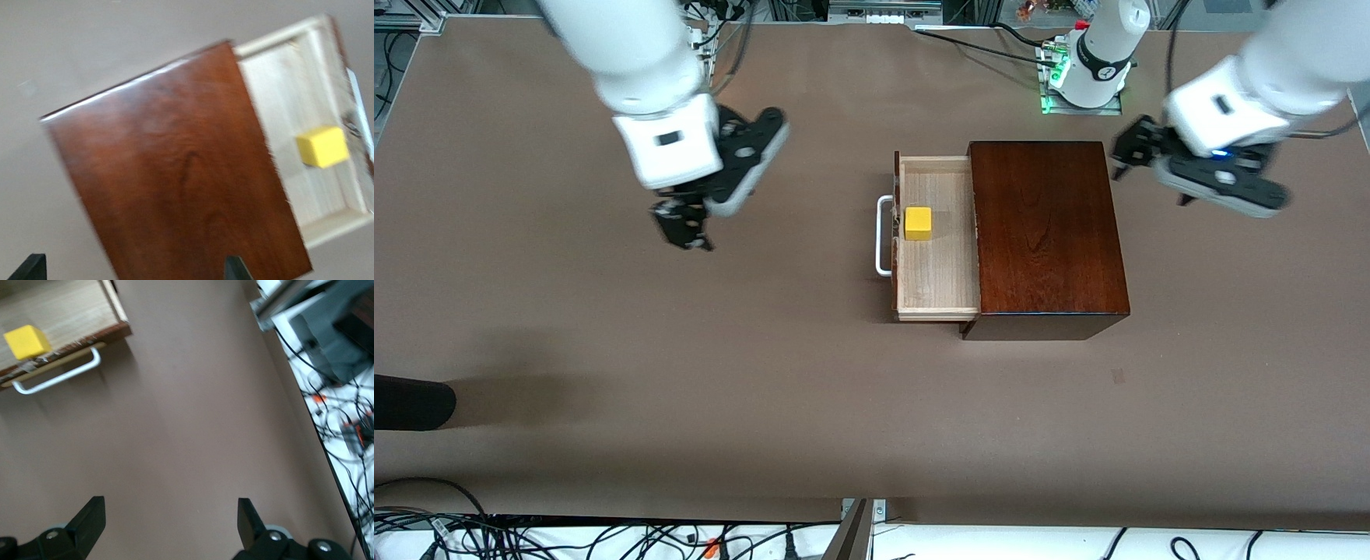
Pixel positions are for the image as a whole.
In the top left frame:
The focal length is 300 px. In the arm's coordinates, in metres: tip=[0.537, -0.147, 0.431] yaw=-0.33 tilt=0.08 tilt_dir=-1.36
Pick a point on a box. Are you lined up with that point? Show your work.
Box: pixel (175, 192)
Spot straight below the gripper: (139, 169)
Offset right in the picture ≈ 0.046 m
Offset up in the picture ≈ -0.033 m
Picture right, in the arm's axes = (cos(yaw), sin(yaw)) = (cos(-0.33), sin(-0.33)) = (0.946, -0.324)
Picture up, in the arm's axes = (-sin(yaw), cos(yaw)) = (0.324, 0.946)
Move = offset right × picture right + offset up × picture up = 0.046 × (0.946, -0.324) + (-0.033) × (0.324, 0.946) = (0.033, -0.046) m
New position = tip + move = (0.537, -0.147) + (0.033, -0.046) = (0.570, -0.193) m
Distance to move = √(0.033² + (-0.046)²) = 0.057 m
Lined up (within 0.02 m)? 0.057 ≥ 0.02, so no
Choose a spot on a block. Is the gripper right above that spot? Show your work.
Block: pixel (323, 147)
Spot straight below the gripper: (139, 169)
Offset right in the picture ≈ 0.273 m
Offset up in the picture ≈ 0.011 m
Picture right, in the arm's axes = (cos(yaw), sin(yaw)) = (cos(-0.33), sin(-0.33)) = (0.946, -0.324)
Picture up, in the arm's axes = (-sin(yaw), cos(yaw)) = (0.324, 0.946)
Move = offset right × picture right + offset up × picture up = 0.273 × (0.946, -0.324) + 0.011 × (0.324, 0.946) = (0.262, -0.078) m
New position = tip + move = (0.537, -0.147) + (0.262, -0.078) = (0.799, -0.225) m
Distance to move = √(0.262² + (-0.078)²) = 0.273 m
Lined up (within 0.02 m)? 0.273 ≥ 0.02, so no
